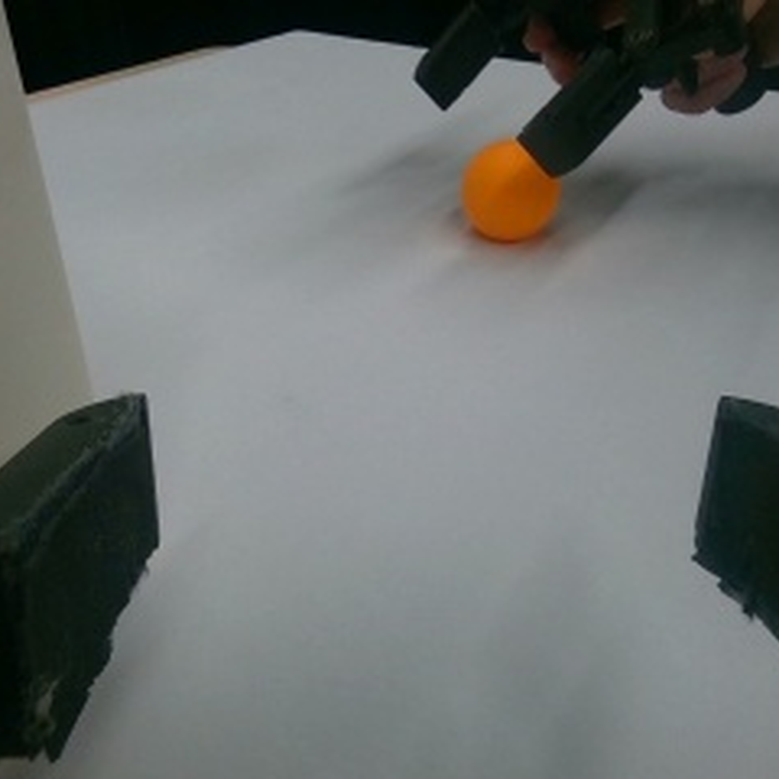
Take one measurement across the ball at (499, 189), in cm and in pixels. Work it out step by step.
Real size ≈ 3.9 cm
Edges: (471, 161), (540, 230)
Size in the image = sqrt((540 - 471)^2 + (230 - 161)^2) = 98 px
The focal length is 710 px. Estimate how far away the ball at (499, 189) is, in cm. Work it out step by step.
Distance = focal length * real size / size in the image = 710 * 3.9 / 98 = 28.3 cm
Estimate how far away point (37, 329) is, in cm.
10.6
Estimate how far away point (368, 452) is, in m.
0.191
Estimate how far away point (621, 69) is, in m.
0.234
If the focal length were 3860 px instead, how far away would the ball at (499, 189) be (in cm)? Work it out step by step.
Distance = focal length * real size / size in the image = 3860 * 3.9 / 98 = 153.6 cm
